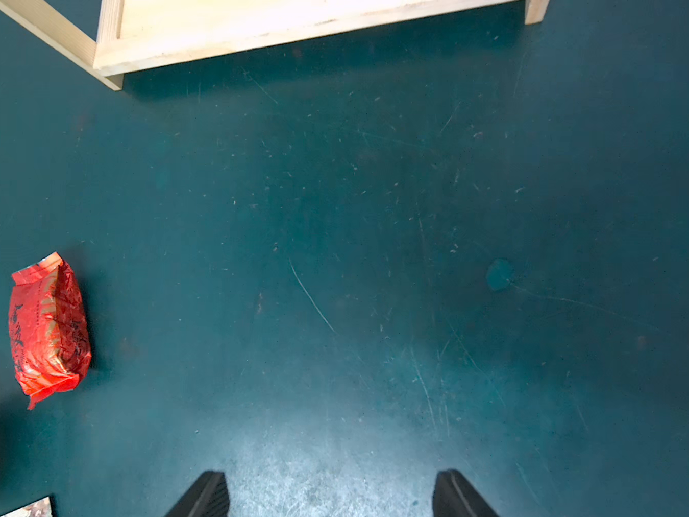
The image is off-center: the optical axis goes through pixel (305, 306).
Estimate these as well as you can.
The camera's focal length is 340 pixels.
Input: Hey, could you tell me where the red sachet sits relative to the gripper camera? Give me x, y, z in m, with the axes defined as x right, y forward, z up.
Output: (-0.195, 0.243, -0.014)
